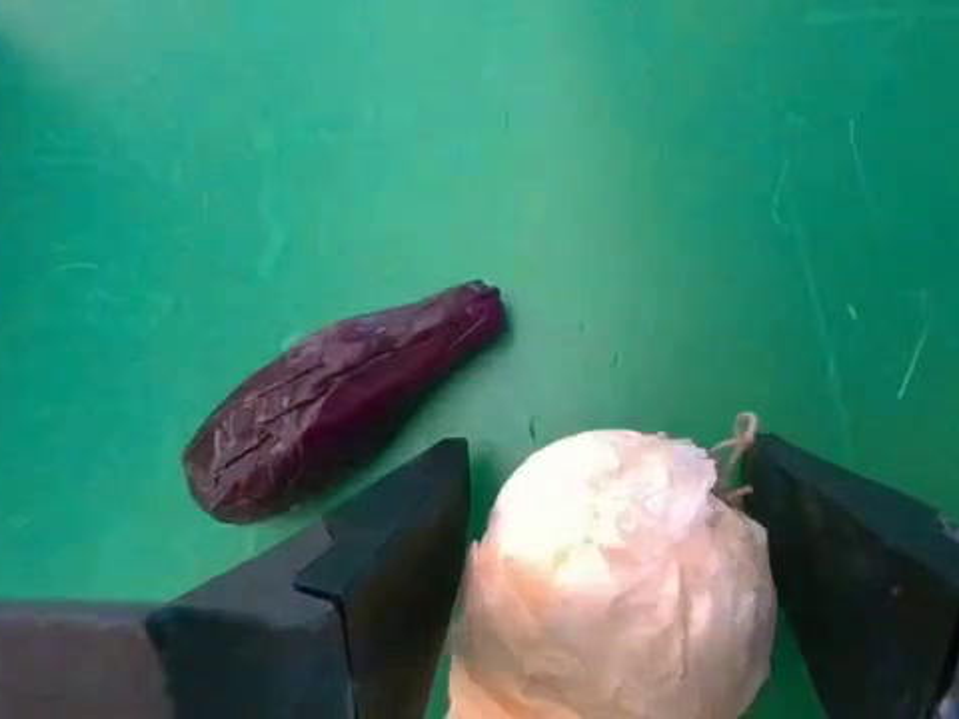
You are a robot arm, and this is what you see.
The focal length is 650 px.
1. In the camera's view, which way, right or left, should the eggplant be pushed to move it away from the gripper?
Left
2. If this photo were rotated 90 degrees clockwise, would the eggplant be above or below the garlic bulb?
Above
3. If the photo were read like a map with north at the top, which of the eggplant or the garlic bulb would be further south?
The garlic bulb
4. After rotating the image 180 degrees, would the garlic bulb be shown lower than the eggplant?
No
